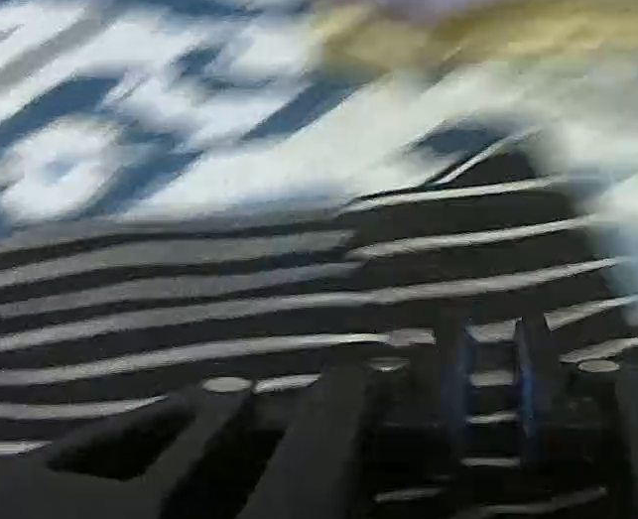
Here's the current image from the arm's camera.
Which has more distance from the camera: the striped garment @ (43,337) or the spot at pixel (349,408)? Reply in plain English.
The more distant is the striped garment @ (43,337).
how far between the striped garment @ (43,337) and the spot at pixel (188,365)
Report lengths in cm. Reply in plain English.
Roughly 3.7cm.
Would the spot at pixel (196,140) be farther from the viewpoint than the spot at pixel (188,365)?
yep
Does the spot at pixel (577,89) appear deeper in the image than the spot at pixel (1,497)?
yep
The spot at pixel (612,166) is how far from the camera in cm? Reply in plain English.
Depth: 20.4cm.
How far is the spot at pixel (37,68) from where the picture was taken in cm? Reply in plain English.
It's 24.0cm away.
